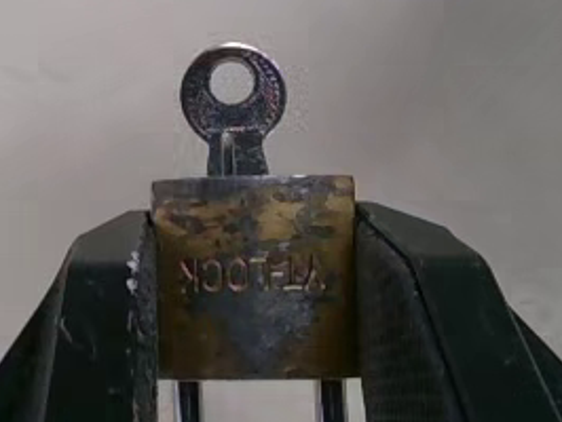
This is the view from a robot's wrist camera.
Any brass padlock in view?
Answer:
Yes.
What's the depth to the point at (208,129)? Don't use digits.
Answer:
Four inches.
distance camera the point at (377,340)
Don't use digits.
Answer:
Three inches.
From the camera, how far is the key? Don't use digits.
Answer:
Four inches.
